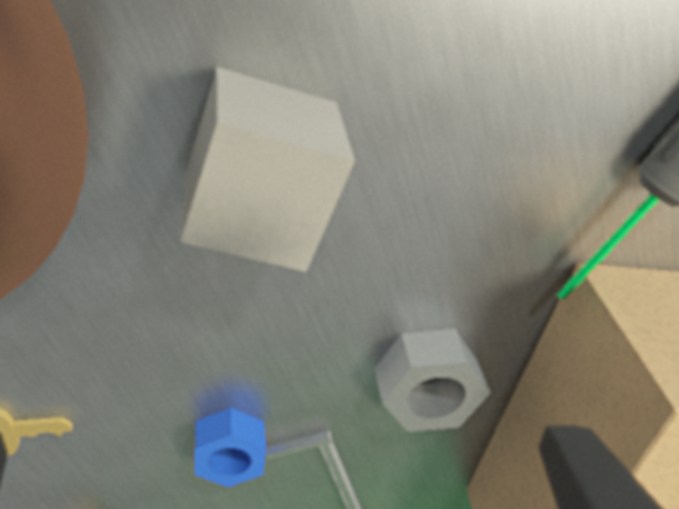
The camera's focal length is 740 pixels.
How much extra distance from the camera does the nut at pixel <434, 396> have compared with the block at pixel <264, 172> (cm)?
Answer: 9.3 cm
Camera-to-spot at <598, 109> range (cm)?
Answer: 21.9 cm
Can you tell me which is farther away, the spot at <620, 273> or the spot at <315, 38>?
Answer: the spot at <620, 273>
I'd like the distance from the camera to the hex key at pixel <333, 464>. I need it in cm.
Answer: 28.8 cm
Give me the depth of the spot at <136, 91>. I need it in cm.
Answer: 19.6 cm
Checking: how far is the spot at <233, 4> from my camera right now (cm)?
Answer: 18.7 cm
Depth reading at the spot at <116, 369> (cm)?
Answer: 25.1 cm
